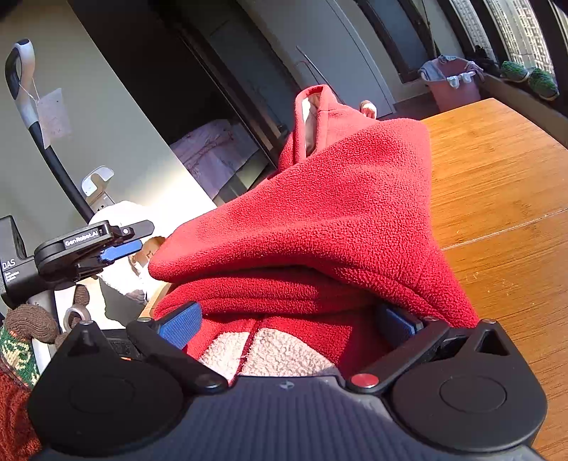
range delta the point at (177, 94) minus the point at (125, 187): 902 mm
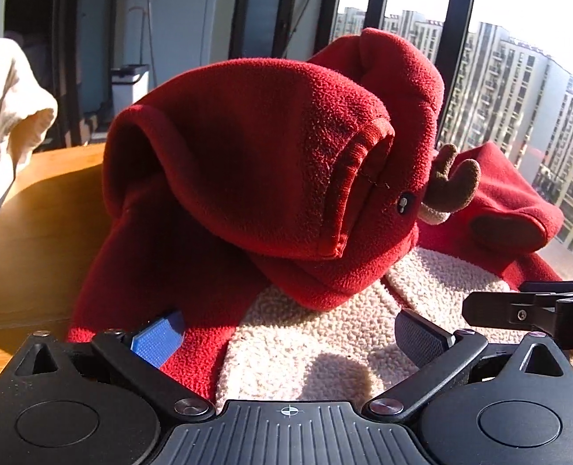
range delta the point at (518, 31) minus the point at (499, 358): 712 mm
